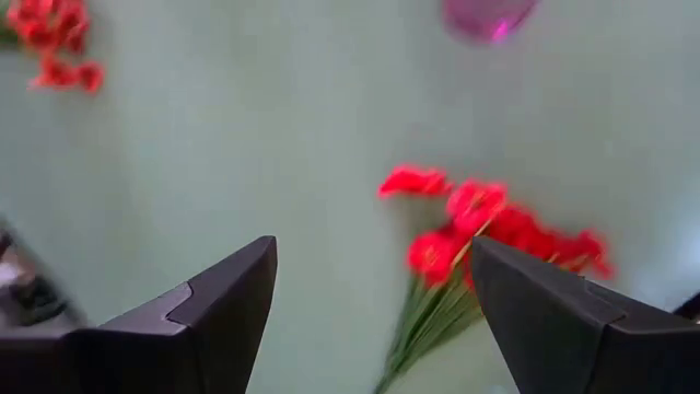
(1) Could you tell me how far apart the point at (373, 115) and the point at (331, 119) really are?
Options: 1.9 centimeters | 3.6 centimeters
Solution: 3.6 centimeters
(2) Which is the far one, the point at (98, 188) or the point at (381, 26)?
Options: the point at (381, 26) | the point at (98, 188)
Solution: the point at (98, 188)
(3) Give me the direct distance from the point at (665, 29) to the point at (378, 142).
Options: 20.3 centimeters | 5.3 centimeters | 10.3 centimeters | 2.7 centimeters
Solution: 20.3 centimeters
(4) the depth at the point at (373, 115)?
Options: 29.3 centimeters | 19.1 centimeters
Solution: 29.3 centimeters
(5) What's the z-distance of the point at (331, 119) from the camera?
Options: 7.0 centimeters | 14.6 centimeters | 63.2 centimeters | 30.4 centimeters
Solution: 30.4 centimeters
(6) Can you tell how far the point at (409, 218) is from the camera?
Options: 58.9 centimeters | 29.1 centimeters | 119.2 centimeters
Solution: 29.1 centimeters
(7) What distance separates the point at (98, 188) from the point at (381, 26)?
Options: 20.0 centimeters | 59.8 centimeters | 34.6 centimeters | 103.6 centimeters
Solution: 34.6 centimeters
